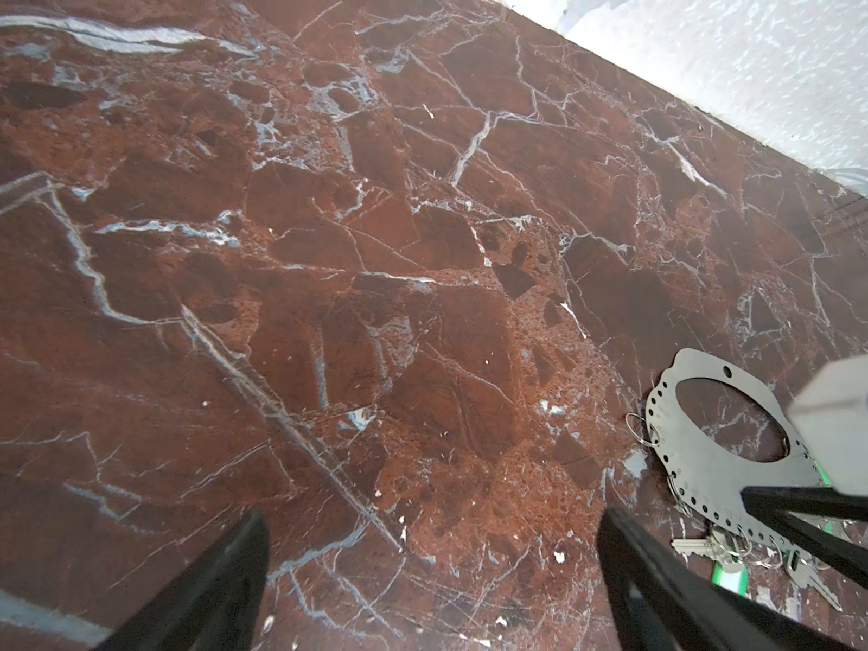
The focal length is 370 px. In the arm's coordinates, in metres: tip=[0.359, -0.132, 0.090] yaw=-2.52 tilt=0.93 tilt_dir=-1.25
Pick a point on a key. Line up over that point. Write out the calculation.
Key: pixel (803, 573)
Spot straight below the gripper: (364, 517)
Error right in the picture ~ 0.303 m
Error up in the picture ~ -0.041 m
Picture right, in the arm's axes = (cos(yaw), sin(yaw)) = (cos(-2.52), sin(-2.52)) = (-0.813, -0.582)
Picture up, in the arm's axes = (-sin(yaw), cos(yaw)) = (0.582, -0.813)
Move = error right * picture right + error up * picture up = 0.303 * (-0.813, -0.582) + (-0.041) * (0.582, -0.813) = (-0.270, -0.143) m
New position = tip + move = (0.359, -0.132) + (-0.270, -0.143) = (0.089, -0.275) m
Length of the move = sqrt((-0.270)**2 + (-0.143)**2) = 0.306 m
Lined up before moving (within 0.02 m)? 0.306 >= 0.02, so no
